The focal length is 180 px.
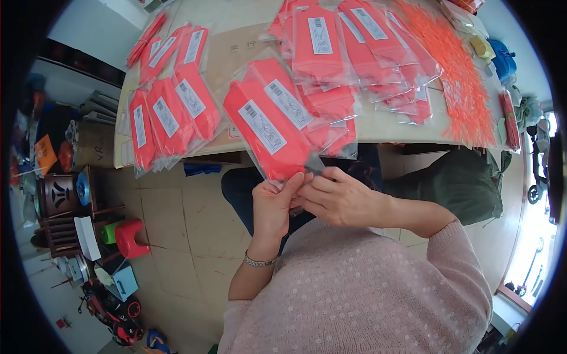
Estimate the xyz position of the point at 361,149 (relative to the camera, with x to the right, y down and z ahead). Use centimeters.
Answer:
(22.9, -8.6, 51.6)

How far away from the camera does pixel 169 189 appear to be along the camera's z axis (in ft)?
3.88

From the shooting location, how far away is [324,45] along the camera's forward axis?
0.764ft

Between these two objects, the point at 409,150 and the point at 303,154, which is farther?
the point at 409,150

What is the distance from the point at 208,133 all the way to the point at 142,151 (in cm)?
17.0

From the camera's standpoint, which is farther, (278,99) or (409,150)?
(409,150)

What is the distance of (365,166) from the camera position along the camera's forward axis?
20.26 inches

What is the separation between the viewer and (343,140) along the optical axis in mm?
265

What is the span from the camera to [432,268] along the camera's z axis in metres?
0.15

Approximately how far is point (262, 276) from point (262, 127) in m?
0.24

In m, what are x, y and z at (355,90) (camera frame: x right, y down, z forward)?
(0.108, -0.137, 0.246)

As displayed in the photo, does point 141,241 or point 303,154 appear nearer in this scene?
point 303,154

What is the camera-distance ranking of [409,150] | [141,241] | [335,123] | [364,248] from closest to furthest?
[364,248]
[335,123]
[409,150]
[141,241]

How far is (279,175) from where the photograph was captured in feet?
0.90

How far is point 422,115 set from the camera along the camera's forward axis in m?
0.25

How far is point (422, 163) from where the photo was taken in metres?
1.06

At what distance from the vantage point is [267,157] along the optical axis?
0.890 ft

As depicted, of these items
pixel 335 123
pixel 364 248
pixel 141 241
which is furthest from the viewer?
pixel 141 241

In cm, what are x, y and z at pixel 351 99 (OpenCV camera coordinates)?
(9.9, -11.9, 24.7)

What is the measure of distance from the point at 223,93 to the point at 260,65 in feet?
0.27

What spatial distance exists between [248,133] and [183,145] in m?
0.12

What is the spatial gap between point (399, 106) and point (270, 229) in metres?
0.30

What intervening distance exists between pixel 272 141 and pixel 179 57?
0.31 m
